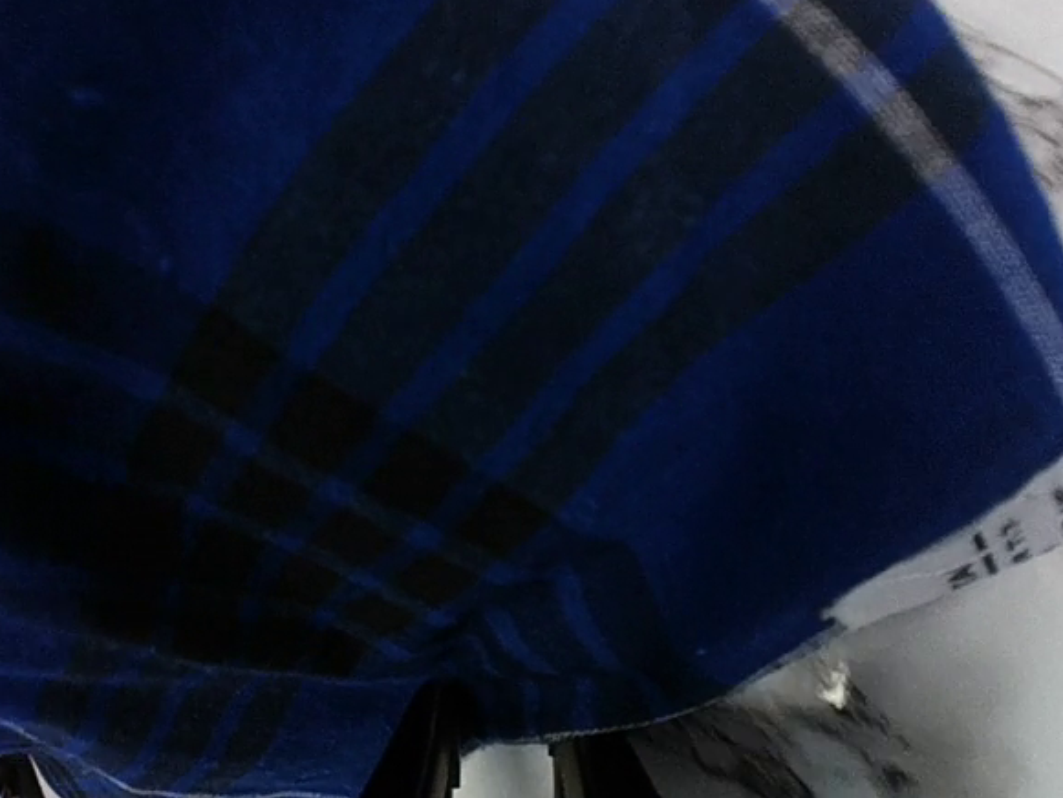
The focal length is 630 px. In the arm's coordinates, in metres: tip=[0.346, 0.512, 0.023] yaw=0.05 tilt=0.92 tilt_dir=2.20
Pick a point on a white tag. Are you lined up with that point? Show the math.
White tag: at (932, 577)
Spot straight below the gripper: (499, 710)
Gap right in the picture ≈ 0.066 m
Gap up in the picture ≈ 0.019 m
Picture right, in the arm's axes = (cos(yaw), sin(yaw)) = (cos(0.05), sin(0.05)) = (0.999, 0.050)
Picture up, in the arm's axes = (-sin(yaw), cos(yaw)) = (-0.050, 0.999)
Move = gap right × picture right + gap up × picture up = 0.066 × (0.999, 0.050) + 0.019 × (-0.050, 0.999) = (0.065, 0.022) m
New position = tip + move = (0.346, 0.512) + (0.065, 0.022) = (0.411, 0.534) m
Length of the move = √(0.065² + 0.022²) = 0.069 m
Lined up (within 0.02 m)? 0.069 ≥ 0.02, so no
